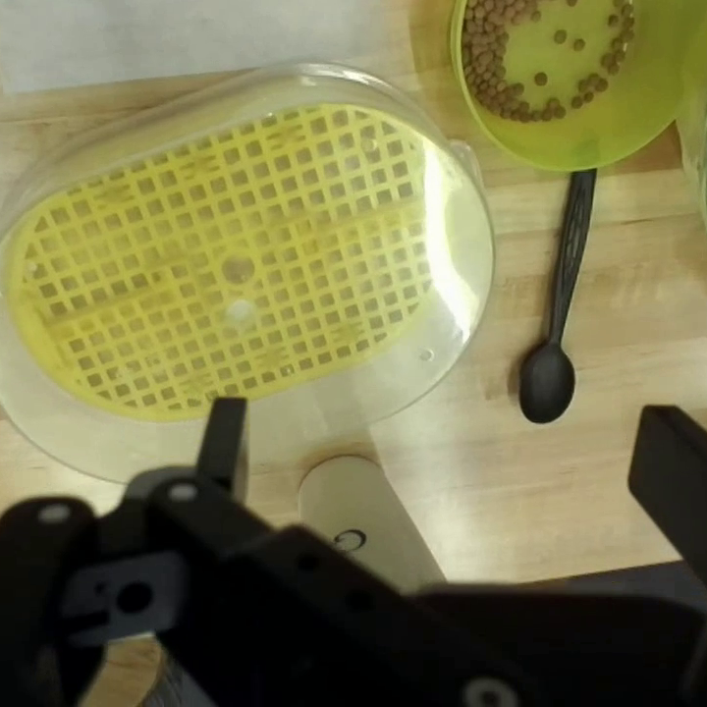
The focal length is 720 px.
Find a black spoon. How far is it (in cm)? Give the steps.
Position in the image: (550, 383)
Edge pixels: (542, 423), (564, 201)
Span in the image = √((564 − 542)² + (423 − 201)²) = 223 px
Actual span ≈ 13.0 cm
Distance = focal length × actual span ÷ span in the image = 720 × 13.0 ÷ 223 = 42.0 cm
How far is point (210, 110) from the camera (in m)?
0.342
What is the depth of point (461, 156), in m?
0.374
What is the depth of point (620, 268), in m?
0.415
